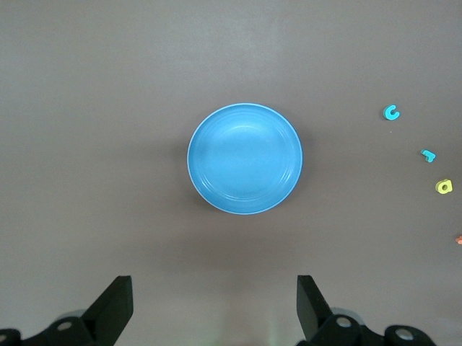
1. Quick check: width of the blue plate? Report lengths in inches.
7.7 inches
